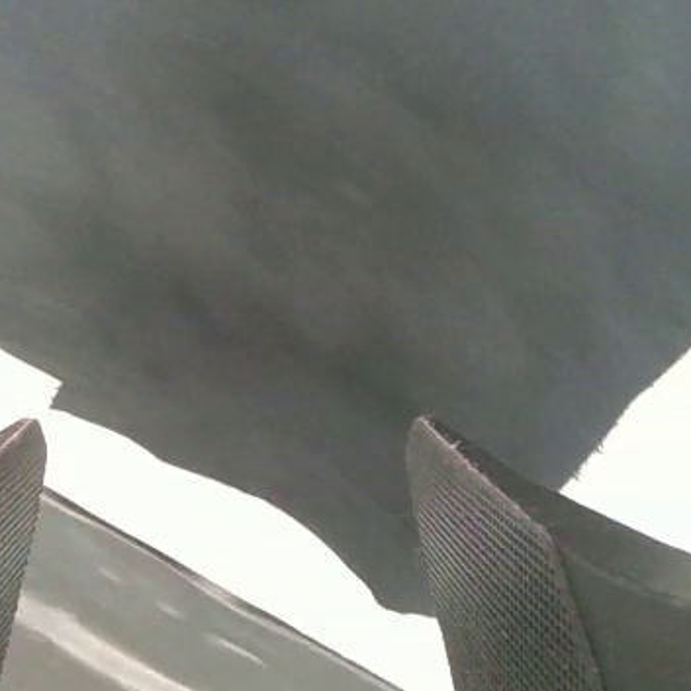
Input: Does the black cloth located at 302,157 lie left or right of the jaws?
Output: I'm going with right.
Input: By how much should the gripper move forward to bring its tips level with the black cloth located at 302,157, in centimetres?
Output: 7.6 cm or so.
